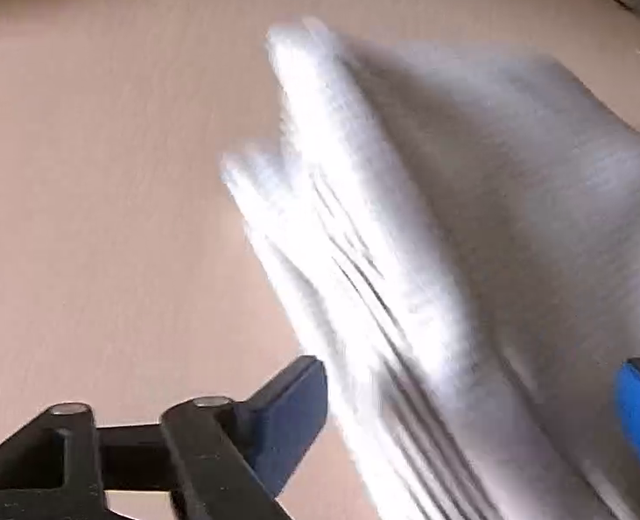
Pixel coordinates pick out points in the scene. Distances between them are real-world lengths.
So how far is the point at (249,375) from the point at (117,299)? About 2 inches.
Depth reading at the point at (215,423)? The point at (215,423) sits about 4 inches away.
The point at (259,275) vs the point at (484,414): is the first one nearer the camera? No.
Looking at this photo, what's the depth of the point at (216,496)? 3 inches or so.
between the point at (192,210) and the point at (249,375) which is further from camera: The point at (192,210) sits farther back.
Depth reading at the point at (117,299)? I'd estimate 8 inches.
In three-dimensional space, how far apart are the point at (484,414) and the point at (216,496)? The distance is about 3 inches.
